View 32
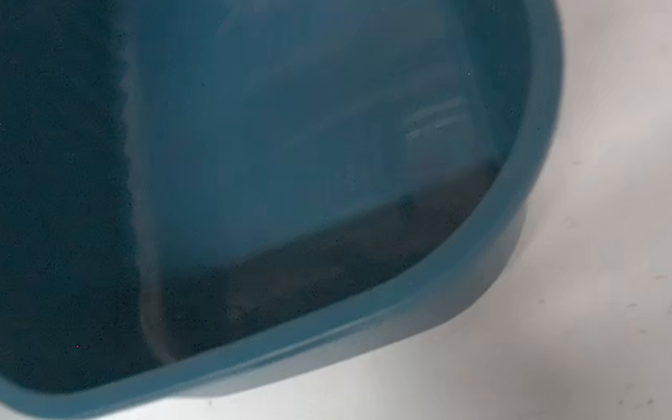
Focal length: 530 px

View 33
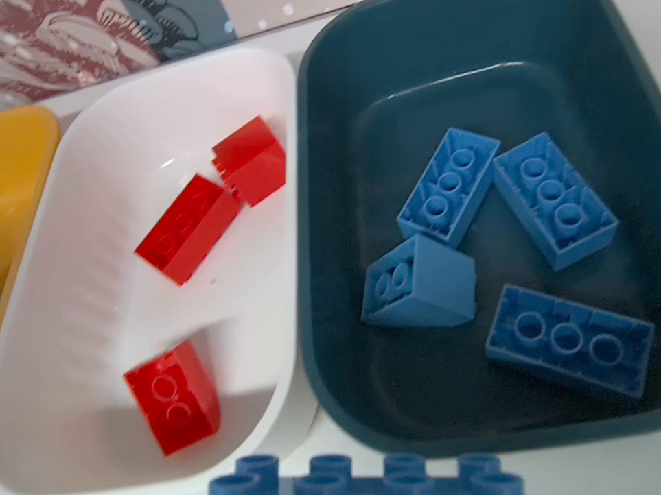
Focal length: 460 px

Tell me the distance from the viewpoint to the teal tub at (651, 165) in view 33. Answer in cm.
~19.2 cm
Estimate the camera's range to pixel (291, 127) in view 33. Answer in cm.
~25.2 cm
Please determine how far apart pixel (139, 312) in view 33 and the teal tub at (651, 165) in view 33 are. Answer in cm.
~29.7 cm
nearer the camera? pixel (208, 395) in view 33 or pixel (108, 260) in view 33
Pixel (208, 395) in view 33
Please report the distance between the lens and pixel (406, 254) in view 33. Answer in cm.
~23.4 cm
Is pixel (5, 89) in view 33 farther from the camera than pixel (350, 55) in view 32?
Yes
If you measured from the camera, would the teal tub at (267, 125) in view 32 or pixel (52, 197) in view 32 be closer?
Pixel (52, 197) in view 32
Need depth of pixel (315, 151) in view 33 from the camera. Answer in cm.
~25.0 cm
